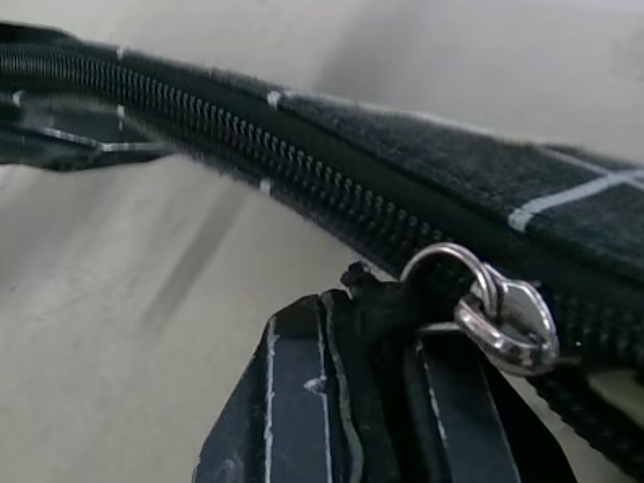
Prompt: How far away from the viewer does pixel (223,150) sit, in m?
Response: 0.098 m

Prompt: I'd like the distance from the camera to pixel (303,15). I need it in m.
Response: 0.274 m

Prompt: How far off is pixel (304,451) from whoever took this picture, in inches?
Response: 2.4 in

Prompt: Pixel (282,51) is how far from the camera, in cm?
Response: 27.0 cm

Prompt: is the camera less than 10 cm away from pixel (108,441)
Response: no

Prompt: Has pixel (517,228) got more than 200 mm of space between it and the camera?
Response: no

